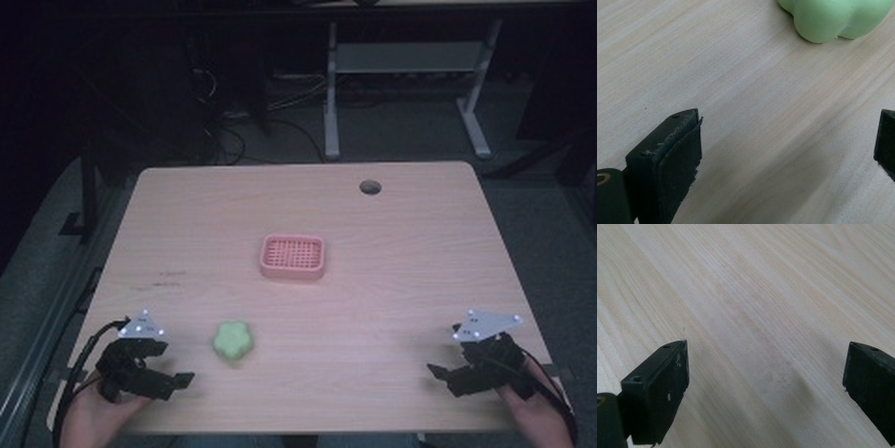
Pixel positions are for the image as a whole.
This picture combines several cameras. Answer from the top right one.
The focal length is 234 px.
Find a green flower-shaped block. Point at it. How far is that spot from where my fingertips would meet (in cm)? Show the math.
Where the fingertips would meet: pixel (787, 123), depth ≈ 11.4 cm
Green flower-shaped block: pixel (836, 6), depth ≈ 11.2 cm
Forward = object depth − fingertip depth = 11.2 − 11.4 = -0.2 cm
Right of the fingertips ≈ 2.3 cm
Down from the fingertips ≈ -5.7 cm
Straight-line distance = √(forward² + right² + down²) = √((-0.2)² + 2.3² + (-5.7)²) = 6.1 cm
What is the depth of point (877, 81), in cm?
14.2
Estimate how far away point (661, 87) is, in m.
0.127
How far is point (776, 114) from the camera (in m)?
0.130
